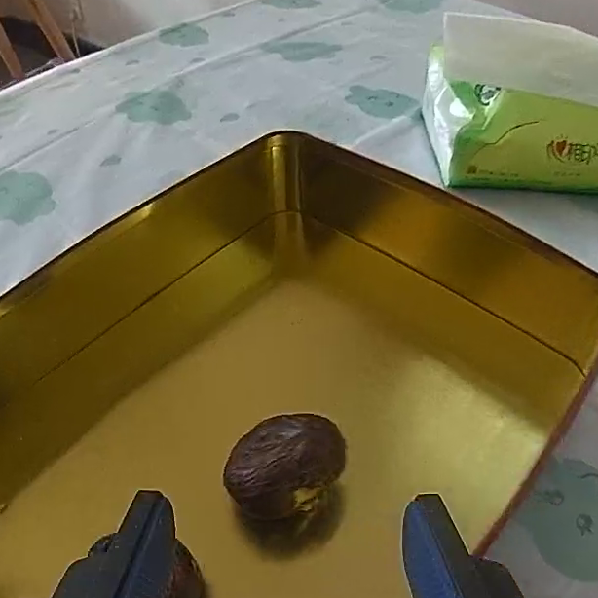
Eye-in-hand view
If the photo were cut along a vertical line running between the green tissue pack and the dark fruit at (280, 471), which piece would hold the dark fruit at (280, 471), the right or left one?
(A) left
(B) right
A

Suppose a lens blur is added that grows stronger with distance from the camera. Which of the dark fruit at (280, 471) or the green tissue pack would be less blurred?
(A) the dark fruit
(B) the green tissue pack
A

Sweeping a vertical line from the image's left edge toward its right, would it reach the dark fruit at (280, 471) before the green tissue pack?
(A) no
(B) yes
B

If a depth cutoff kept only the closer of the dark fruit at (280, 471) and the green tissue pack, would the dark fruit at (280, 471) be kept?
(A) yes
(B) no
A

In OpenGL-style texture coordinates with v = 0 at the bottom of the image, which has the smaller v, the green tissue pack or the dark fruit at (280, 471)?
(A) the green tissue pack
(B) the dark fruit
B

